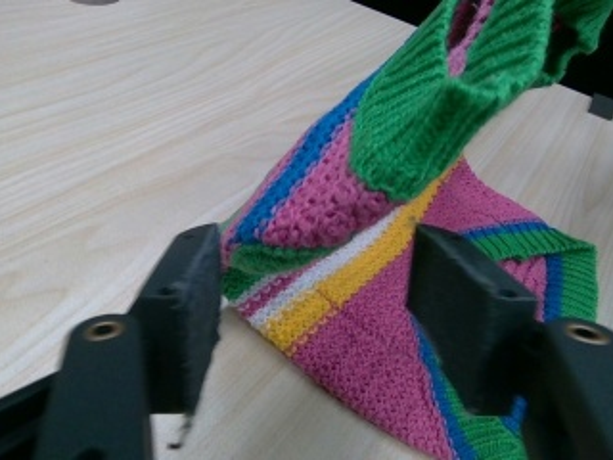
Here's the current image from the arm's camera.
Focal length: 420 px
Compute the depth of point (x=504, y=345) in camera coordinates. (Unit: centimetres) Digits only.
7.3

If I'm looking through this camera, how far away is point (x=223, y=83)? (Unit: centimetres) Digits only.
31.1

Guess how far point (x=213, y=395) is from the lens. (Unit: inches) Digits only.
6.0

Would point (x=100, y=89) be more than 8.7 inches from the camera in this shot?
Yes.

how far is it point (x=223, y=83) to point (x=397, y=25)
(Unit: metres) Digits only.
0.247

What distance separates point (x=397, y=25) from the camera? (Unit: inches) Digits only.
18.1

